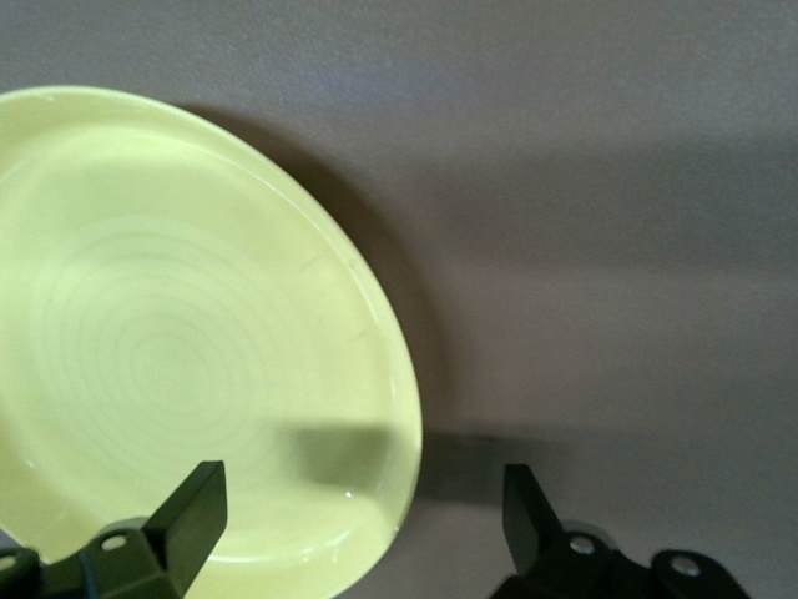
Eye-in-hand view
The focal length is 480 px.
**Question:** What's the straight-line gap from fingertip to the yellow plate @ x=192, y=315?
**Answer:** 79 millimeters

